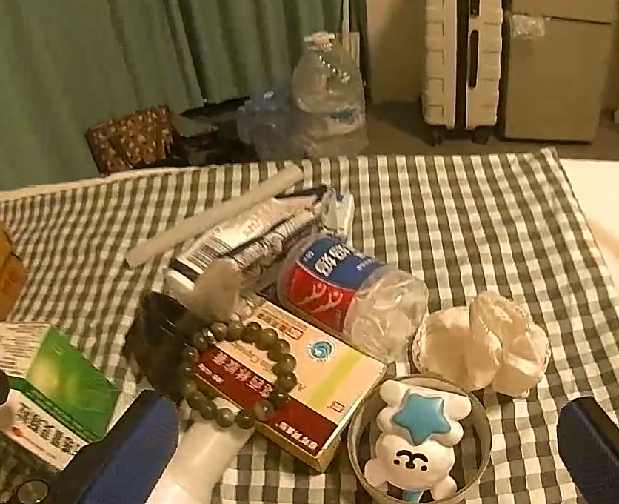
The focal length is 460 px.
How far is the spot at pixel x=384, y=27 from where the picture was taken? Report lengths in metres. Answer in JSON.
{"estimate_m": 1.70}
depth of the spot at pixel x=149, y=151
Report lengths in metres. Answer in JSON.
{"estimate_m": 1.61}
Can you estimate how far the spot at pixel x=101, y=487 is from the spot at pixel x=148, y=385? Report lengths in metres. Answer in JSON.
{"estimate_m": 0.25}
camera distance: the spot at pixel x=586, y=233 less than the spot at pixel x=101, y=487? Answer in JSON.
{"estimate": false}
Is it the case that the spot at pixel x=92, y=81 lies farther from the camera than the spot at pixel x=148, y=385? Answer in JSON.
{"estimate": true}
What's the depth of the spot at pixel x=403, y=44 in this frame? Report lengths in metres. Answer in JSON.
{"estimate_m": 1.72}
